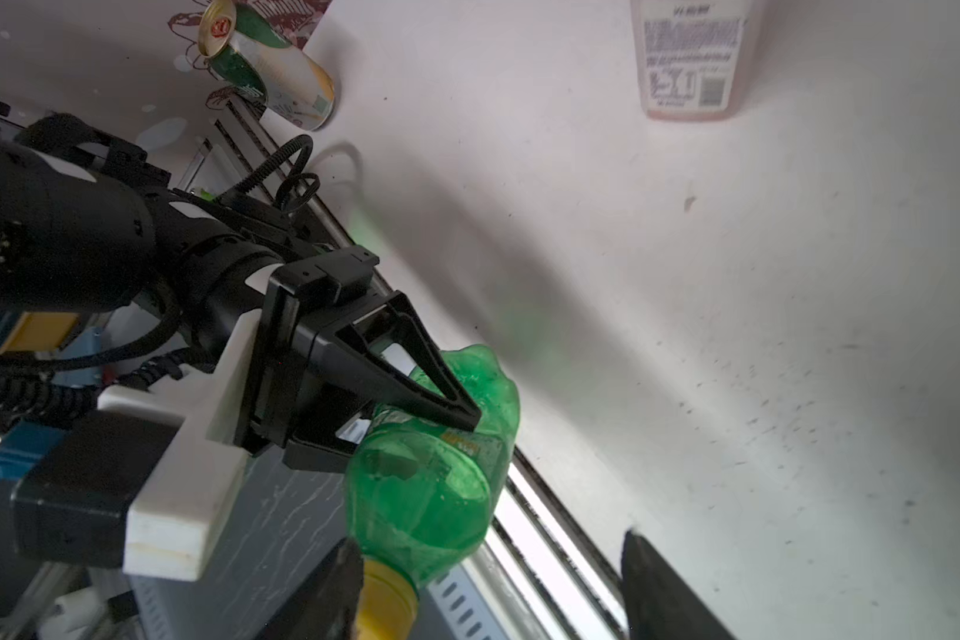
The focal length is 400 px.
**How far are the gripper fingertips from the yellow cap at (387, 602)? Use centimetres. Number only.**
4.5

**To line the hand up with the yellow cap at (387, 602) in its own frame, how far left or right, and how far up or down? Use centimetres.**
3.2 left / 3.1 down

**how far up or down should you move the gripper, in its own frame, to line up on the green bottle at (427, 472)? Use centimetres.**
2.5 down

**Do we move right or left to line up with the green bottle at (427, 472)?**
left

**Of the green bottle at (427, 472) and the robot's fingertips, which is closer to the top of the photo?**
the green bottle at (427, 472)

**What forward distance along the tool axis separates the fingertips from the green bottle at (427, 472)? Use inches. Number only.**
2.0

